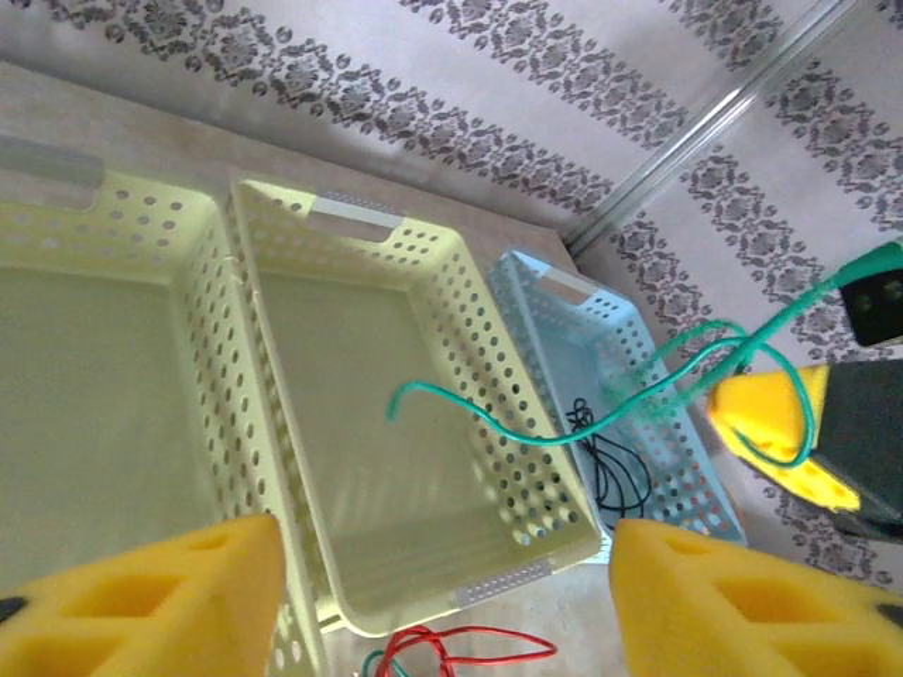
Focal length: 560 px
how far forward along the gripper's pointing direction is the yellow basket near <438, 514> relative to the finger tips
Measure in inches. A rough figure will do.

About 9in.

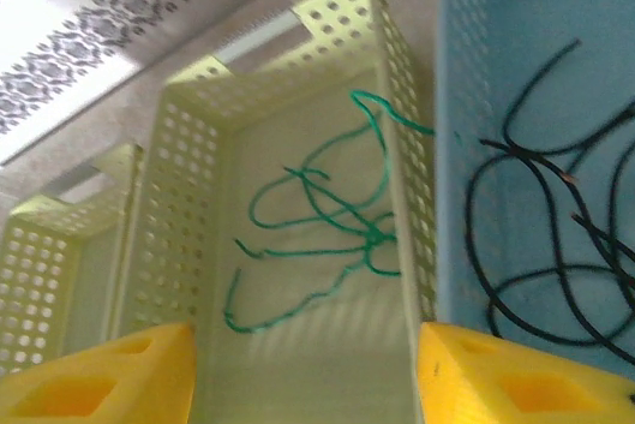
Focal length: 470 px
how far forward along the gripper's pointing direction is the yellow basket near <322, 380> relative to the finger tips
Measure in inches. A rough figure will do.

About 5in.

